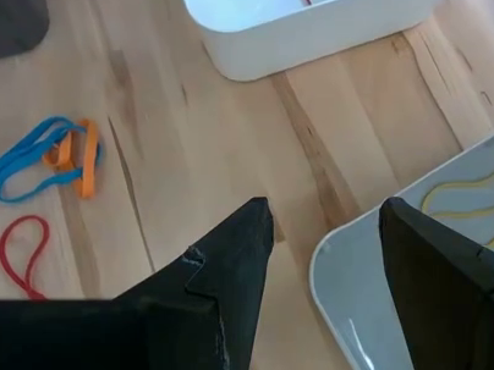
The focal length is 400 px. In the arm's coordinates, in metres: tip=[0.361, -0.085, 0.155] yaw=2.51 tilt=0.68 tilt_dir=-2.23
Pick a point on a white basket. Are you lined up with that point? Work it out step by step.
White basket: at (269, 32)
Spot straight below the gripper: (306, 257)
Offset right in the picture: about -0.023 m
Offset up in the picture: about 0.122 m
Picture right, in the arm's axes = (cos(yaw), sin(yaw)) = (cos(2.51), sin(2.51)) = (-0.807, 0.590)
Picture up, in the arm's axes = (-sin(yaw), cos(yaw)) = (-0.590, -0.807)
Move = offset right * picture right + offset up * picture up = -0.023 * (-0.807, 0.590) + 0.122 * (-0.590, -0.807) = (-0.053, -0.112) m
Target = tip + move = (0.361, -0.085) + (-0.053, -0.112) = (0.308, -0.197) m
Length of the move = sqrt((-0.053)^2 + (-0.112)^2) = 0.124 m
Lined up (within 0.02 m)? 0.124 >= 0.02, so no
